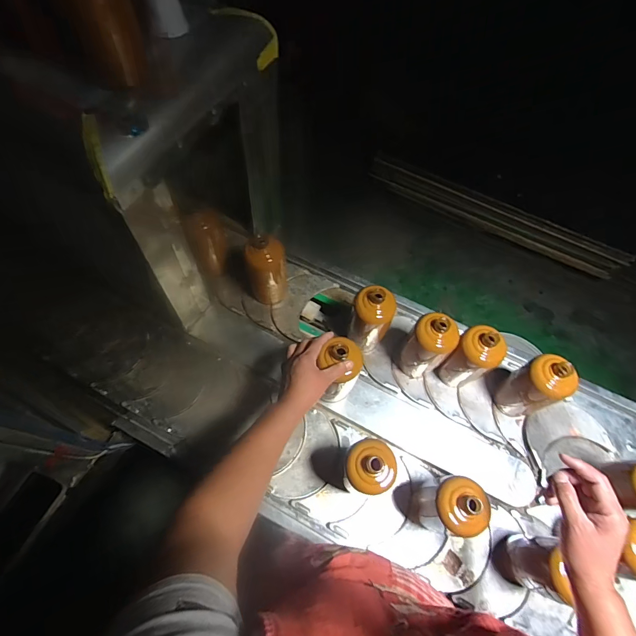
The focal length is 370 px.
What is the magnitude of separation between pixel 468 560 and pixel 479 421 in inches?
9.91

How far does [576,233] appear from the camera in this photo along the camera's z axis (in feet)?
5.448

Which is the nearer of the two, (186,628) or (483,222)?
(186,628)

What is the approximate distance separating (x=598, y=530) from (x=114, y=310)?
0.917 meters

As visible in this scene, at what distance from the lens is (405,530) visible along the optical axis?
0.663m

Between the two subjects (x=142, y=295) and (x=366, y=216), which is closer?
(x=142, y=295)

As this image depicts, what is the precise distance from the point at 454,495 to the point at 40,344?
0.833 m

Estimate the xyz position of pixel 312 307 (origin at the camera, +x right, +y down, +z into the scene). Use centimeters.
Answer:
(-1.3, -2.5, 86.0)

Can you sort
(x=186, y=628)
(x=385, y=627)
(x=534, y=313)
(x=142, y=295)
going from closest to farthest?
(x=186, y=628) < (x=385, y=627) < (x=142, y=295) < (x=534, y=313)

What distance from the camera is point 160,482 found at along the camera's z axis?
3.615 feet

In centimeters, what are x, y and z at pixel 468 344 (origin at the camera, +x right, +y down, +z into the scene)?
(27.2, 4.8, 66.4)

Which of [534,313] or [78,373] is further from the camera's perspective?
[534,313]

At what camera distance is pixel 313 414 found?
74.1 centimetres

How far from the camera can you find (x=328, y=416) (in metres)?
0.741

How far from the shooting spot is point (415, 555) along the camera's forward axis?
645mm

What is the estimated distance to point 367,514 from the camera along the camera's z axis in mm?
667

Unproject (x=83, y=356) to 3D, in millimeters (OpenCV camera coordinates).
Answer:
(-489, 80, 766)

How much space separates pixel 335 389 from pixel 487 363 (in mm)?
284

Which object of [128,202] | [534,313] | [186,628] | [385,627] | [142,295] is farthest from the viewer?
[534,313]

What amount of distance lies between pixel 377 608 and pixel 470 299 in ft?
5.333

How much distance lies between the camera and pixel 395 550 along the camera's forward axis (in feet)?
2.131

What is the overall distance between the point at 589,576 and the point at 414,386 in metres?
0.418

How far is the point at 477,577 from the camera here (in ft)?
2.075
